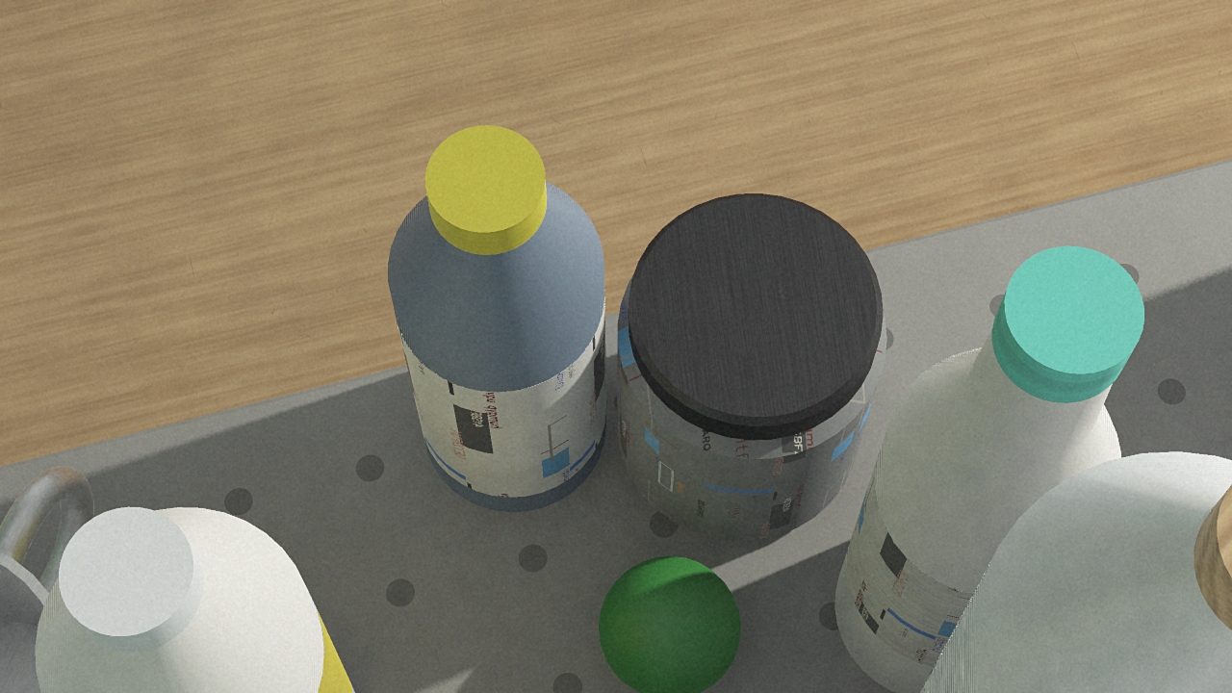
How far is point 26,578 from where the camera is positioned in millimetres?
599

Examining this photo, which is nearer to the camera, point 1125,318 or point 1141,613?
point 1141,613

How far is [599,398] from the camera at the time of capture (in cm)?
65.3

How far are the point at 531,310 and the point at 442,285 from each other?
0.024 meters

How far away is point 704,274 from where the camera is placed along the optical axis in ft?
2.013

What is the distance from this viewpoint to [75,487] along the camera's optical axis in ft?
2.088

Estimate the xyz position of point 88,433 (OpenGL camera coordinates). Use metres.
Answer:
(-0.371, -0.061, -1.531)

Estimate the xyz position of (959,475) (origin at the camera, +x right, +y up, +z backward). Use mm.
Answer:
(83, -31, -525)

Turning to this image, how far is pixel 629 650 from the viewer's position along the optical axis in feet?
2.097

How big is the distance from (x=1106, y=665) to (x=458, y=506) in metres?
0.323

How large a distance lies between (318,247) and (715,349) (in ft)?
3.331

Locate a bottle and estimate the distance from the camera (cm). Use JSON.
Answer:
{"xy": [502, 323], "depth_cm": 57.1}

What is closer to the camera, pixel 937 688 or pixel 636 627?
pixel 937 688

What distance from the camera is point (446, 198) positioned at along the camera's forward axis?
541 mm

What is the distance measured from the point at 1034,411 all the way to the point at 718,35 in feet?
3.928

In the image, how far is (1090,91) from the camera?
1.637 m

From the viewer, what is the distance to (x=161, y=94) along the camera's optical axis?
5.369 ft
